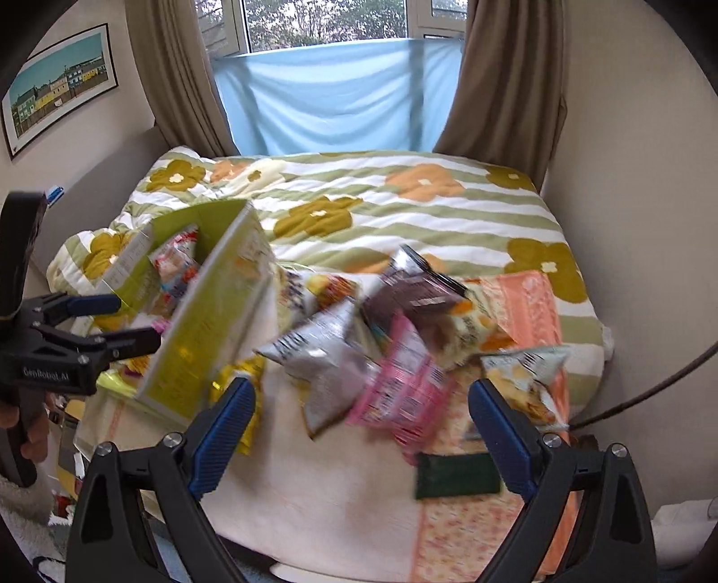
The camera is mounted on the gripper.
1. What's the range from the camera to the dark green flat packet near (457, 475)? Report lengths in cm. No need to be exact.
Roughly 24 cm from the viewpoint.
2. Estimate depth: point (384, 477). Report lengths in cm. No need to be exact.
About 25 cm from the camera.
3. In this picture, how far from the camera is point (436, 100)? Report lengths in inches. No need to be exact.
About 42 in from the camera.
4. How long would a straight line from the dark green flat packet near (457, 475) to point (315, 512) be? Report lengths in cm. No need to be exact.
Looks like 15 cm.
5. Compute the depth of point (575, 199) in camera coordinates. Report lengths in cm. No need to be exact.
78 cm from the camera.
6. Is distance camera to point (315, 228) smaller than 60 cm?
no
